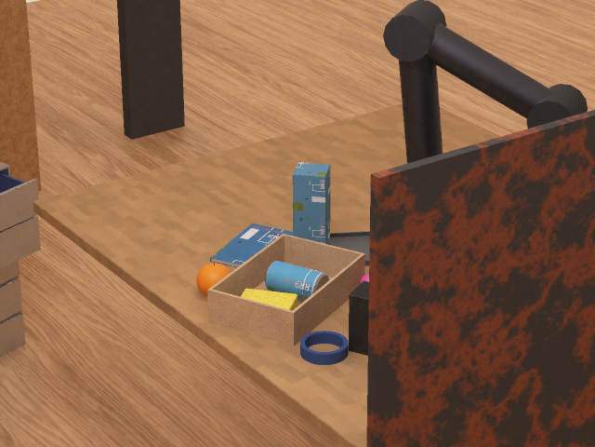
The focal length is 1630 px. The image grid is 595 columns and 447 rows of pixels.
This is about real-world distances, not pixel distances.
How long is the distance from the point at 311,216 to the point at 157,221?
1.424ft

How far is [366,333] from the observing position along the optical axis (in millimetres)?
3164

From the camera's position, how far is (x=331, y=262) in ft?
11.37

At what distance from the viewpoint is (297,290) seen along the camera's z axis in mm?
3356

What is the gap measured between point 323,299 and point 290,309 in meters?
0.07

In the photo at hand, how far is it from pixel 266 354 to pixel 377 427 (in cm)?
43.9

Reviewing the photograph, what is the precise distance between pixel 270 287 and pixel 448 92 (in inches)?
135.57

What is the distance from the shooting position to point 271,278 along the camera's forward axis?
3.38 metres

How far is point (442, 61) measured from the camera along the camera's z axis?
3.12 metres

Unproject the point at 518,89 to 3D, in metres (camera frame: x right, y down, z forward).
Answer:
(0.422, -0.255, 3.108)

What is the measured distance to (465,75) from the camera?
3122 mm

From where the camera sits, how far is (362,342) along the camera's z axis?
10.423 ft

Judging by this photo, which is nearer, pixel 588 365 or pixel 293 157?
pixel 588 365

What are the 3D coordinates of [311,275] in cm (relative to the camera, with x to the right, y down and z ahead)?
(3.0, 10.6, 335.0)

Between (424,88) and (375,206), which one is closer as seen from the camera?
(375,206)

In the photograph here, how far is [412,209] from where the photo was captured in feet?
8.78
